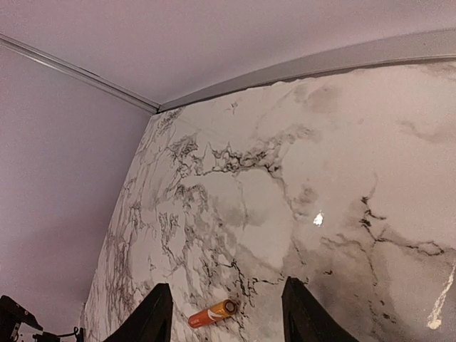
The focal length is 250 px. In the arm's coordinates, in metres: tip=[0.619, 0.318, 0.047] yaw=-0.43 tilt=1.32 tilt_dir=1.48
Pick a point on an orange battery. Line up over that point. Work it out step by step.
Orange battery: pixel (211, 313)
Going straight down, the gripper lands at: (281, 297)
Offset right in the image ≈ -0.049 m
Offset up in the image ≈ -0.004 m
Image right, in the arm's axes = (cos(yaw), sin(yaw)) = (cos(-0.43), sin(-0.43)) = (0.909, -0.417)
Image up, in the arm's axes = (-sin(yaw), cos(yaw)) = (0.417, 0.909)
Move = offset right · image right + offset up · image up = -0.049 · (0.909, -0.417) + (-0.004) · (0.417, 0.909) = (-0.046, 0.017) m
Goal = tip + move = (0.619, 0.318) + (-0.046, 0.017) = (0.573, 0.335) m
Length of the move = √((-0.046)² + 0.017²) = 0.049 m
Lined up before the move (within 0.02 m)? 0.049 ≥ 0.02, so no
